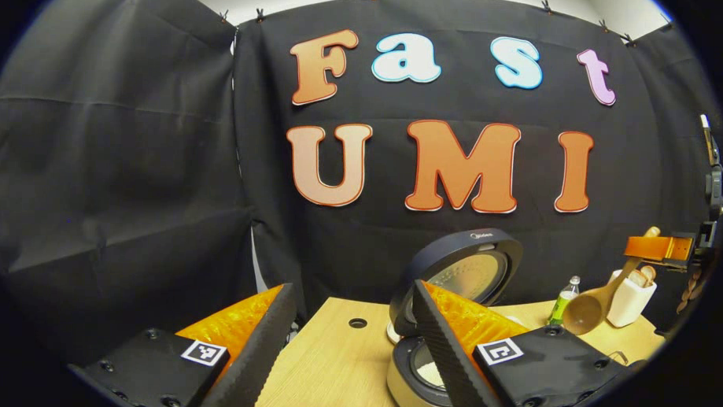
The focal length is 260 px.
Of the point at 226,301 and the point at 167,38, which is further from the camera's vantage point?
the point at 226,301

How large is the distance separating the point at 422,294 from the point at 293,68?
103.6cm

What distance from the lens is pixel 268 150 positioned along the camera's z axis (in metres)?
0.98

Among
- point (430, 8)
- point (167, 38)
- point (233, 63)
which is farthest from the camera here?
point (233, 63)

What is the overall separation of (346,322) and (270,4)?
160.3 cm

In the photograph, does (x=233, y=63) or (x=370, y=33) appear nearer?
(x=370, y=33)

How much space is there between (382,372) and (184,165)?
0.93 m

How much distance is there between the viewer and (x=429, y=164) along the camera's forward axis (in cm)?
76.7

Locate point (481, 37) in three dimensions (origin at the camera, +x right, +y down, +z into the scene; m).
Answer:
(0.448, -0.657, 0.637)

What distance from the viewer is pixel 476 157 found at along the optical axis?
72.3 cm

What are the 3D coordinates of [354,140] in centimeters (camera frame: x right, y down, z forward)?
(-2.3, -24.4, 83.5)

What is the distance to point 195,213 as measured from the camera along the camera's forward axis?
74.5 cm

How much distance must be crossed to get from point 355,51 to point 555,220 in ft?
3.29

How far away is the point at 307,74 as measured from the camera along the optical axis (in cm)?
85.2

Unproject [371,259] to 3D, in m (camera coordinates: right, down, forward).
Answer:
(0.039, 0.233, 0.902)

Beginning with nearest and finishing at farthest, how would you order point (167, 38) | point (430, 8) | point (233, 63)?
1. point (167, 38)
2. point (430, 8)
3. point (233, 63)

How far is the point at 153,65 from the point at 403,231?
107.5 cm

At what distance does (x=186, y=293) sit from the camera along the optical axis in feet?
2.15

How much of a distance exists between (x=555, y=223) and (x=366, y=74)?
2.962 feet

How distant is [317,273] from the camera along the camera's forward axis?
3.458 feet

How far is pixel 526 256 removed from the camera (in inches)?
28.74

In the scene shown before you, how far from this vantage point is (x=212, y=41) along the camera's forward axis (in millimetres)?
721

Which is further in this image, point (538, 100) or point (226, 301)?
point (226, 301)
